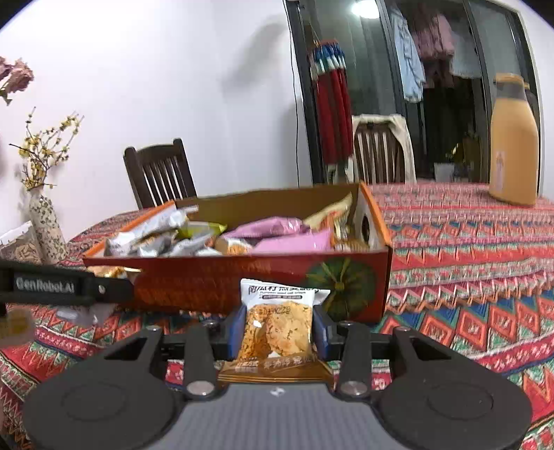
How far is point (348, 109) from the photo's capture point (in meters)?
1.375

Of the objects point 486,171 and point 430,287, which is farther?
point 486,171

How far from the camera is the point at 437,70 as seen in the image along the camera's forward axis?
7.382 feet

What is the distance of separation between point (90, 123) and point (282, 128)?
1.399m

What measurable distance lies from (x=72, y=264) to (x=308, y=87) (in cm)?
160.6

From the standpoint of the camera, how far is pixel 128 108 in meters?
0.856

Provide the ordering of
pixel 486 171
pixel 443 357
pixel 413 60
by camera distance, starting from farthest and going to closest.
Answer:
pixel 486 171 > pixel 413 60 > pixel 443 357

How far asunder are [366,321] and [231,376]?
0.129 m

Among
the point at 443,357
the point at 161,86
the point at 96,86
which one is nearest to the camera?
the point at 443,357

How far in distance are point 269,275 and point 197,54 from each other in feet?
5.731

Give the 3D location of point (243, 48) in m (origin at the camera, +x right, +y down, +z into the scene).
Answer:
(-0.256, -1.354, 1.645)

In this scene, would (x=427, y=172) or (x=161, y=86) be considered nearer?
(x=161, y=86)

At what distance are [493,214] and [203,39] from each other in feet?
6.274

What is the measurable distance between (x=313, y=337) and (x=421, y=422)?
0.277 feet

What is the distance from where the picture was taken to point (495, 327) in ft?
0.488

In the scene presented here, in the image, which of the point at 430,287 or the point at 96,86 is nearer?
the point at 430,287

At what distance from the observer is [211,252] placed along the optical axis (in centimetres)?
27.5

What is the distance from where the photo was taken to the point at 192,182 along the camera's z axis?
1.265 m

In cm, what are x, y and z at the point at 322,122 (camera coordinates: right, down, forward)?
(26.4, -60.4, 143.6)

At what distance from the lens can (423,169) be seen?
10.289 ft

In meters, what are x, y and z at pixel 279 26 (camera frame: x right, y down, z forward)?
(0.013, -1.526, 1.564)

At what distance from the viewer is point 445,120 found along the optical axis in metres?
2.857

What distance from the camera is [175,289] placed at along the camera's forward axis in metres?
0.220
